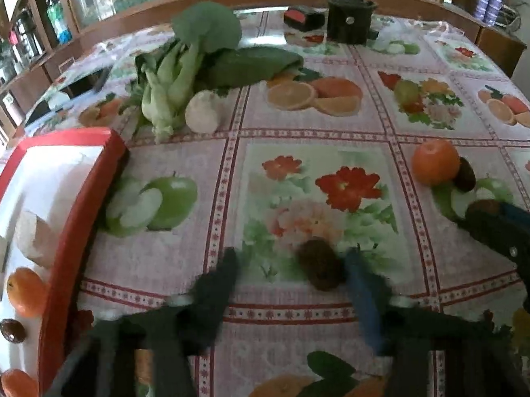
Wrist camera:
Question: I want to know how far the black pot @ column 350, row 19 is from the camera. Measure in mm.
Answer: 255 mm.

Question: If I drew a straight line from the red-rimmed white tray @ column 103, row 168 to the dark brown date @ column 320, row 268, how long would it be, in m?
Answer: My estimate is 0.152 m.

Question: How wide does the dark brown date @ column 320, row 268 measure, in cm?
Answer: I'd put it at 2.0 cm.

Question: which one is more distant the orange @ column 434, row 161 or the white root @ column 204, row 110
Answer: The white root.

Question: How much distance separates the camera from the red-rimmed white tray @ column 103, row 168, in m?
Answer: Around 0.134 m.

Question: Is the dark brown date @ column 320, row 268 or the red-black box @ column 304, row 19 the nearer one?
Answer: The dark brown date is in front.

